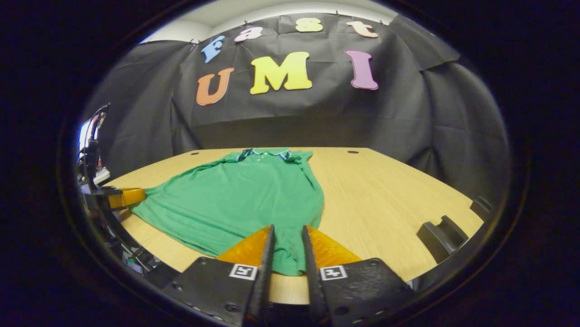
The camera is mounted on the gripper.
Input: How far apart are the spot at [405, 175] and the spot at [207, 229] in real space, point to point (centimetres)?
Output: 48.1
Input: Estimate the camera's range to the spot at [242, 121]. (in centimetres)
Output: 75.9
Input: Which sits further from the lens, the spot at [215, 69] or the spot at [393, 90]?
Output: spot at [215, 69]
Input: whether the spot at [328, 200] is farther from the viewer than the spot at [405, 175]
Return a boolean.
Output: false
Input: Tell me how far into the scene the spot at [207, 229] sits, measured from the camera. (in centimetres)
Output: 16.5
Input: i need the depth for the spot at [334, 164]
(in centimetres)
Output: 45.4
